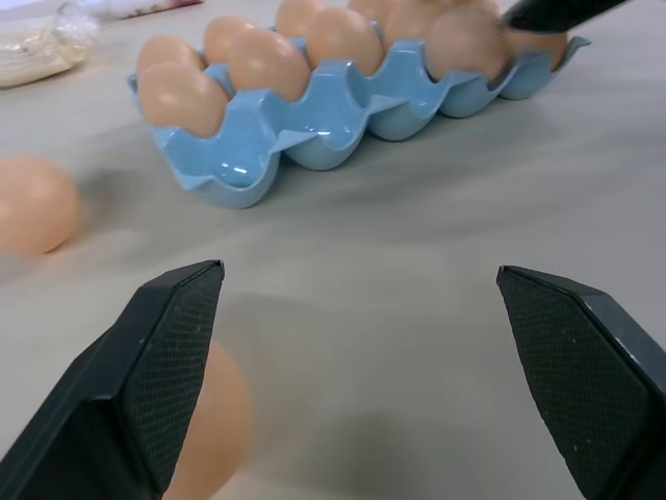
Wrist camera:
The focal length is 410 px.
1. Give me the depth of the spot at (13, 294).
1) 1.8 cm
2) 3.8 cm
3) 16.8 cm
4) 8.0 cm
3)
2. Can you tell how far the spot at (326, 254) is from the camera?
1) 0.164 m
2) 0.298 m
1)
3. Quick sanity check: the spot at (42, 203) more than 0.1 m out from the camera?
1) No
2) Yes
2)
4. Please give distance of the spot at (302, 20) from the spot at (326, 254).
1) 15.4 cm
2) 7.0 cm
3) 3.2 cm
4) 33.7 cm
1)
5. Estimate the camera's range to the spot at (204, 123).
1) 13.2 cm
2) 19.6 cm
2)
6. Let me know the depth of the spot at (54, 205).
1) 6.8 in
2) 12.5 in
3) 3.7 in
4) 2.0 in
1)
